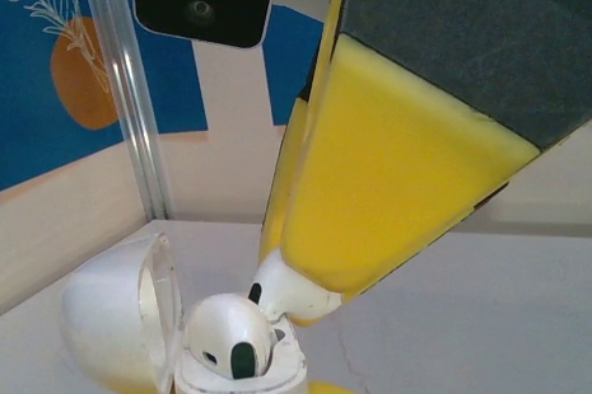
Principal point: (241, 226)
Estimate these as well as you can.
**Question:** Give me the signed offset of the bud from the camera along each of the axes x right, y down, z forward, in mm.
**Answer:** (-1, 16, 71)

